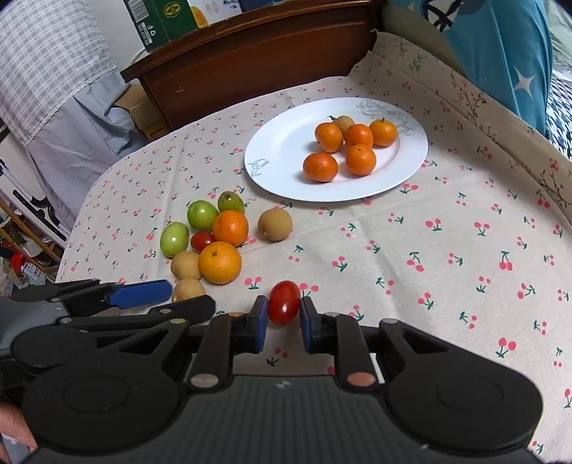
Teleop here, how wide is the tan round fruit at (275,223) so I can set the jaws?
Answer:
2.9 cm
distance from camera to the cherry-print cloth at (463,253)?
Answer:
16.5 cm
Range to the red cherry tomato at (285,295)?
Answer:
14.9 cm
